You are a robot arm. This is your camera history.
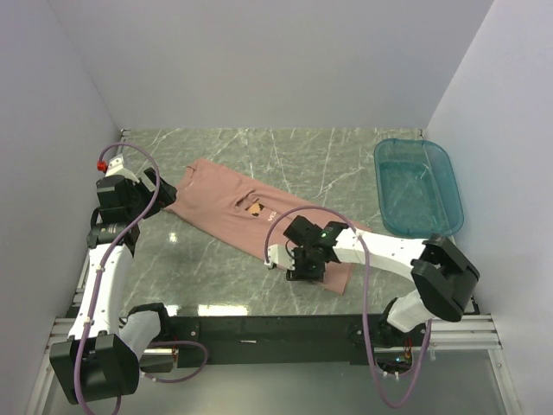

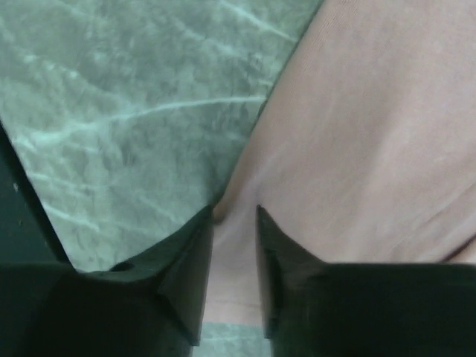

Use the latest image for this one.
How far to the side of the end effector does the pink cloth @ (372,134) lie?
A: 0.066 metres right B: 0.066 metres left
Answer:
A
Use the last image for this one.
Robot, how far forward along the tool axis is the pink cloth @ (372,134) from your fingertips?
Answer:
0.024 metres
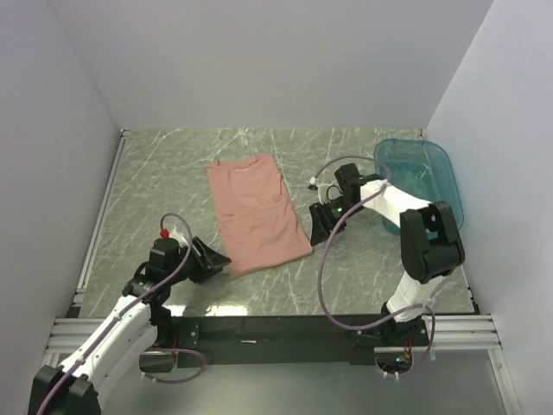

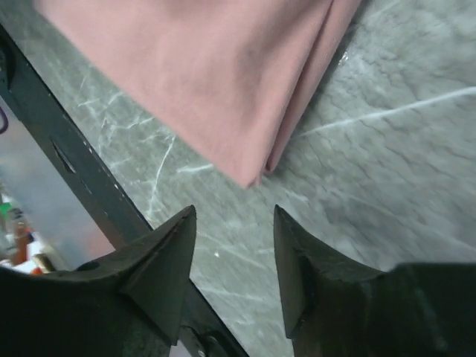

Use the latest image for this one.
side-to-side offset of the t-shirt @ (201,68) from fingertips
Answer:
0.019 metres left
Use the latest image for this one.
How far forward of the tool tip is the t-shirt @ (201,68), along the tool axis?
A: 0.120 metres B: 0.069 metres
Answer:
B
